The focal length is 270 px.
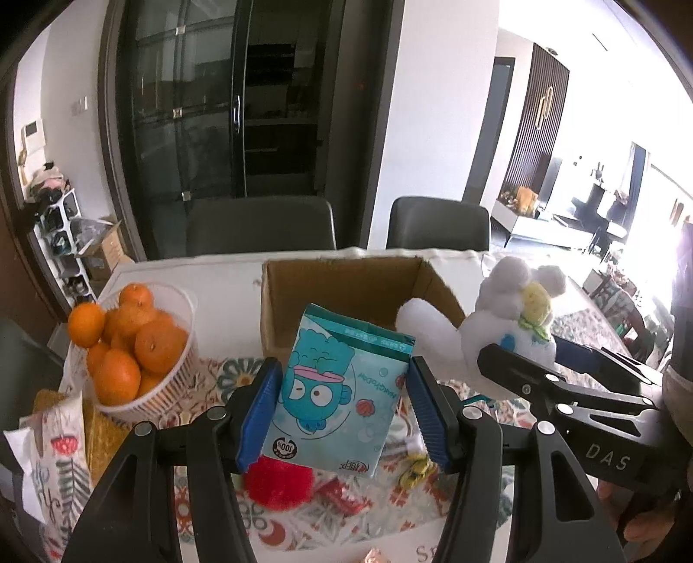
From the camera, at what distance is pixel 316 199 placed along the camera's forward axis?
1.995 ft

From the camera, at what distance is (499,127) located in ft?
6.957

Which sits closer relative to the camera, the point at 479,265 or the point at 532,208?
the point at 479,265

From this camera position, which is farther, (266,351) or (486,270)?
(486,270)

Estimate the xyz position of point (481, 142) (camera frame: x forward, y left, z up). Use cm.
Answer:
(249.2, -165.7, 182.2)

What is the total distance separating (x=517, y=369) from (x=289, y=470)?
0.791 ft

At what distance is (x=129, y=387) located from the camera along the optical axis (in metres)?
0.233

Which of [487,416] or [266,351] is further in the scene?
[266,351]

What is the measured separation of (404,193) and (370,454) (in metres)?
1.541

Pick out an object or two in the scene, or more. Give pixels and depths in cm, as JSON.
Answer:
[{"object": "counter", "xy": [216, 282], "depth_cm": 52.2}, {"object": "tissue pack", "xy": [338, 394], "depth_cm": 10.5}, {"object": "cardboard box", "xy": [346, 282], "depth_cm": 38.4}]

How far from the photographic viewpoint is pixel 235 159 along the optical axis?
1.212 metres

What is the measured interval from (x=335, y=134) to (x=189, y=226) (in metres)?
1.154

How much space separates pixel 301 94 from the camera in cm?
252.3

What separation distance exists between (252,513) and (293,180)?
319.3 centimetres

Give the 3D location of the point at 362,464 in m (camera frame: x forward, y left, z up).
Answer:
(0.098, -0.008, -0.073)

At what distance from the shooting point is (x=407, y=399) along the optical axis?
371mm

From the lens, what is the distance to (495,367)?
0.120 metres

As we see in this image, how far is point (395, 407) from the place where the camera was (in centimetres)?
10.7
